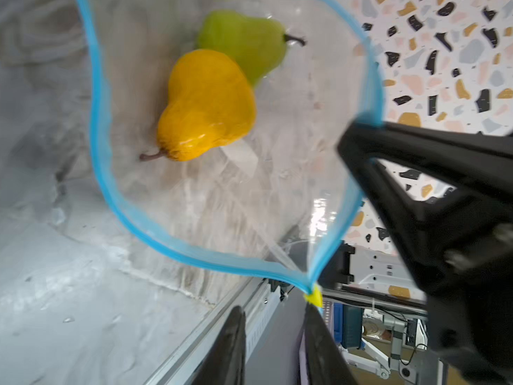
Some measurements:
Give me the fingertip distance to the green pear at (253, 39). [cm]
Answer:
18.8
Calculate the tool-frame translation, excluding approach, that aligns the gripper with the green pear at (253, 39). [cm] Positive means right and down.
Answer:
(-1.8, -10.0)
